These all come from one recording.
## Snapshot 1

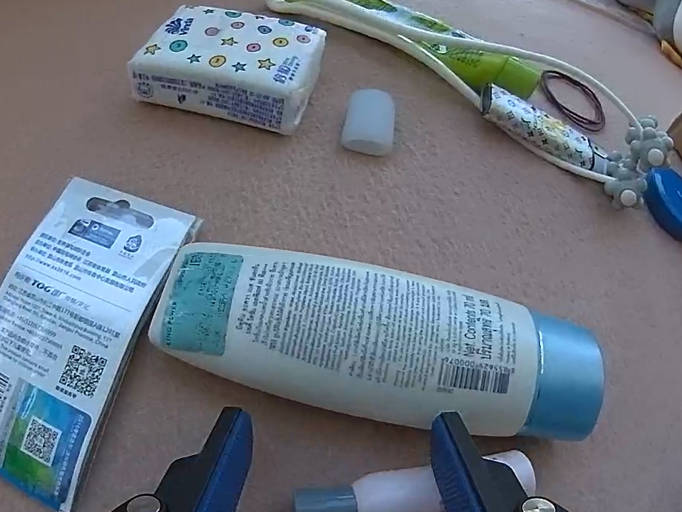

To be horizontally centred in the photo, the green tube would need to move left.
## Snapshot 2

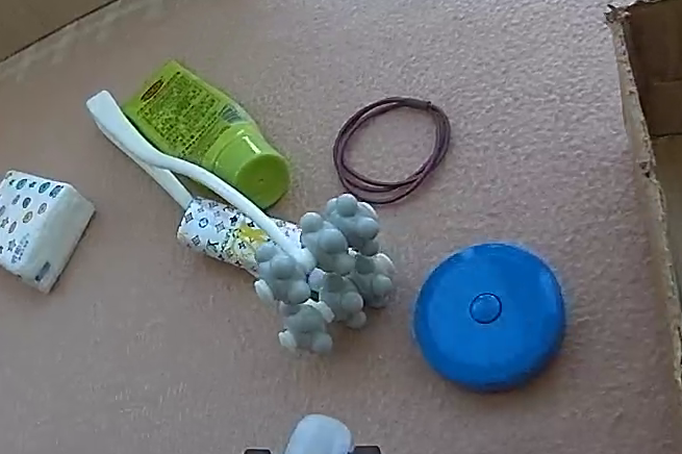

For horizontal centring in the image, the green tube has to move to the right.
